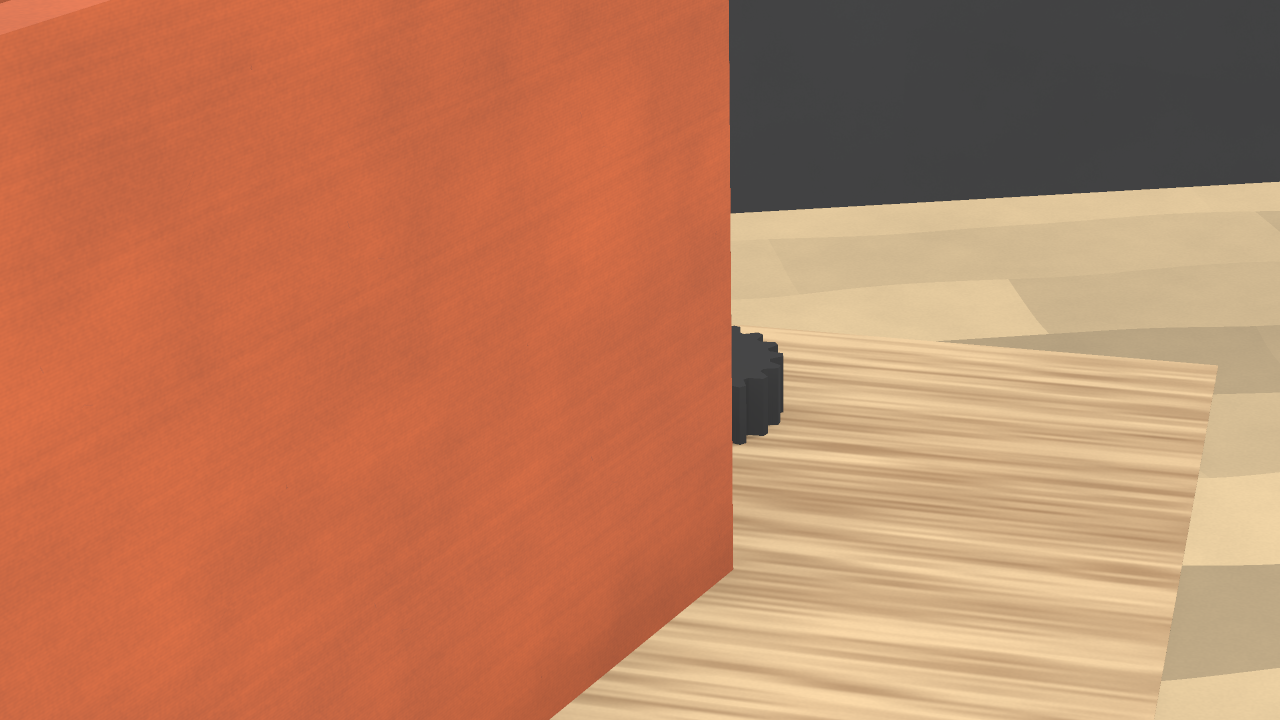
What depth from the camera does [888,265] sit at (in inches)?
28.80

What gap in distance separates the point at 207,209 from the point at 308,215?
2.5 cm

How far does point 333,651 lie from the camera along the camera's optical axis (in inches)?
16.64

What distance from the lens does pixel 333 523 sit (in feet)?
1.364

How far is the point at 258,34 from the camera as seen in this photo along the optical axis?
37.6 cm

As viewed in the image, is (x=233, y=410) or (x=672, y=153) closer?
(x=233, y=410)

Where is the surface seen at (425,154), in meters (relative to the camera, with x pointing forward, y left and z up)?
(0.419, 0.037, 0.035)

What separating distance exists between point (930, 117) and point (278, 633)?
0.731 meters

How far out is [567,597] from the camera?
0.489 m

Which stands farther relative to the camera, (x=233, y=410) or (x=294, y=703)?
(x=294, y=703)

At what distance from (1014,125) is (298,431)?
74.4 cm

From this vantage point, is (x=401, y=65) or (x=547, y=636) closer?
(x=401, y=65)

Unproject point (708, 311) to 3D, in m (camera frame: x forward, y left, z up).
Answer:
(0.518, -0.014, 0.010)

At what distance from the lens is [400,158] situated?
41.3 centimetres

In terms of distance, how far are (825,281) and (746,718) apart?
0.251 meters

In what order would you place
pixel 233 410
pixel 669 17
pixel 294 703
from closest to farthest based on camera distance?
pixel 233 410
pixel 294 703
pixel 669 17

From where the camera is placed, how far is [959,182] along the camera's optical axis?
3.641 ft

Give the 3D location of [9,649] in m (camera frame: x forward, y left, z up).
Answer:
(0.353, 0.091, -0.042)

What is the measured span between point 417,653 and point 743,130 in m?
0.667

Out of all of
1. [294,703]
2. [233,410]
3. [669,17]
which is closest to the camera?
[233,410]

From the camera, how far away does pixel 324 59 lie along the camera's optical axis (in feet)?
1.282

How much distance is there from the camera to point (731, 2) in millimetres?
1066

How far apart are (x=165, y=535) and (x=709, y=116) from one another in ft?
0.559
